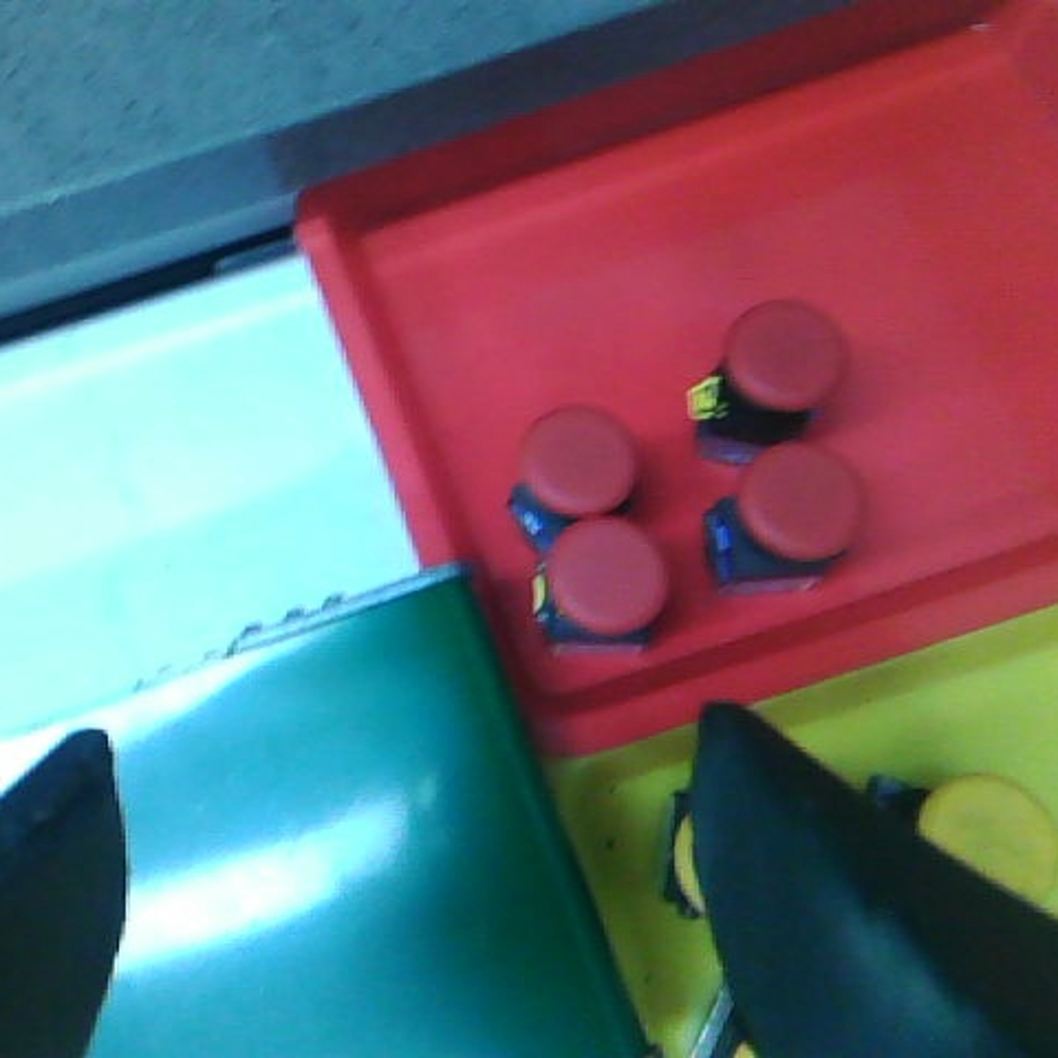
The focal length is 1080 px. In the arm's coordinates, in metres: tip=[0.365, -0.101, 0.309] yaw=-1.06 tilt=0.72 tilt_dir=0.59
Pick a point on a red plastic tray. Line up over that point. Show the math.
Red plastic tray: pixel (918, 192)
Where the gripper would land: (471, 871)
Error right in the image ~ 0.189 m
Error up in the image ~ 0.257 m
Image right, in the arm's axes = (cos(yaw), sin(yaw)) = (cos(-1.06), sin(-1.06)) = (0.489, -0.872)
Image up, in the arm's axes = (-sin(yaw), cos(yaw)) = (0.872, 0.489)
Move = error right * image right + error up * image up = 0.189 * (0.489, -0.872) + 0.257 * (0.872, 0.489) = (0.317, -0.039) m
Goal = tip + move = (0.365, -0.101) + (0.317, -0.039) = (0.682, -0.140) m
Distance to move = sqrt(0.317**2 + (-0.039)**2) = 0.319 m
Lined up already (within 0.02 m)? 0.319 >= 0.02, so no
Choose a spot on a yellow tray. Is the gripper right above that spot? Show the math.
Yellow tray: pixel (1006, 699)
Where the gripper would land: (471, 871)
Error right in the image ~ 0.187 m
Error up in the image ~ 0.056 m
Image right, in the arm's axes = (cos(yaw), sin(yaw)) = (cos(-1.06), sin(-1.06)) = (0.489, -0.872)
Image up, in the arm's axes = (-sin(yaw), cos(yaw)) = (0.872, 0.489)
Move = error right * image right + error up * image up = 0.187 * (0.489, -0.872) + 0.056 * (0.872, 0.489) = (0.140, -0.136) m
Goal = tip + move = (0.365, -0.101) + (0.140, -0.136) = (0.505, -0.237) m
Distance to move = sqrt(0.140**2 + (-0.136)**2) = 0.195 m
Lined up (within 0.02 m)? 0.195 >= 0.02, so no
